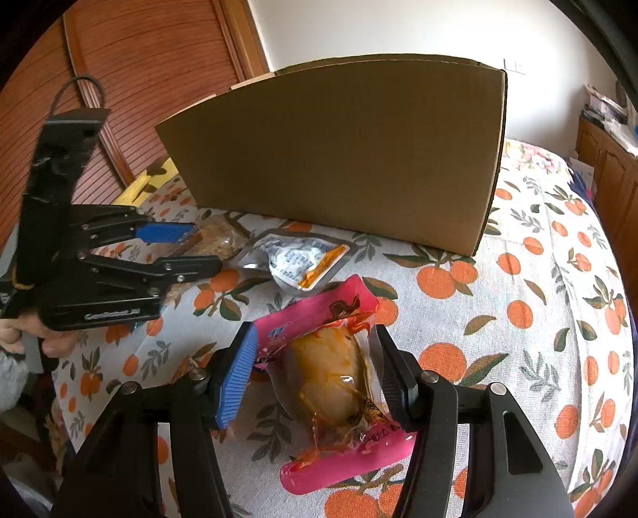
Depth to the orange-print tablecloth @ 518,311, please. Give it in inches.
4.3in

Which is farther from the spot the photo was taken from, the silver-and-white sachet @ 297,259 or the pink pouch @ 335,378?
the silver-and-white sachet

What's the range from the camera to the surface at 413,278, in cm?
14.8cm

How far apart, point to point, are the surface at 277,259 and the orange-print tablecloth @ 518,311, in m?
0.162m

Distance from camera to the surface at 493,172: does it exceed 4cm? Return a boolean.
true

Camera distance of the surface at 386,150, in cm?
12.1cm

